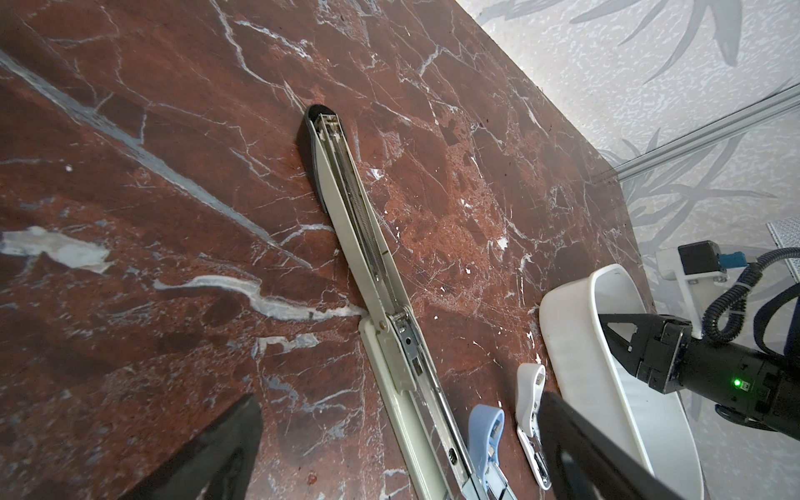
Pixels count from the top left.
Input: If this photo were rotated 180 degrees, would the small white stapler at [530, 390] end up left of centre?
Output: yes
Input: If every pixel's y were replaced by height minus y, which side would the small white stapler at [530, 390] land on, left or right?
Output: right
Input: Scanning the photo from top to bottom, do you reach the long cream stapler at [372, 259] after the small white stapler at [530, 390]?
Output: no
